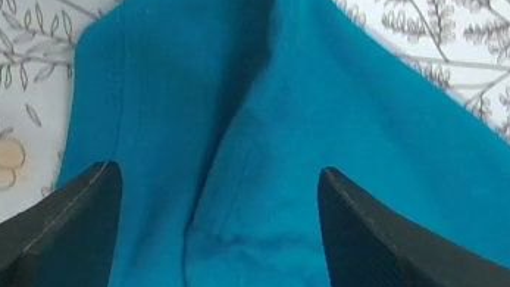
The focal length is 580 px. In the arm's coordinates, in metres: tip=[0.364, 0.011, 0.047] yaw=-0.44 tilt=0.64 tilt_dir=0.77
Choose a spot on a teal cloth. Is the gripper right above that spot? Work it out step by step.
Teal cloth: pixel (228, 83)
Spot straight below the gripper: (192, 146)
Gap right in the image ~ 0.009 m
Gap up in the image ~ 0.020 m
Image right, in the arm's axes = (cos(yaw), sin(yaw)) = (cos(-0.44), sin(-0.44)) = (0.905, -0.426)
Image up, in the arm's axes = (-sin(yaw), cos(yaw)) = (0.426, 0.905)
Move = gap right * image right + gap up * image up = 0.009 * (0.905, -0.426) + 0.020 * (0.426, 0.905) = (0.017, 0.014) m
New position = tip + move = (0.364, 0.011) + (0.017, 0.014) = (0.381, 0.025) m
Distance to move = sqrt(0.017**2 + 0.014**2) = 0.022 m
Lined up (within 0.02 m)? 0.022 >= 0.02, so no
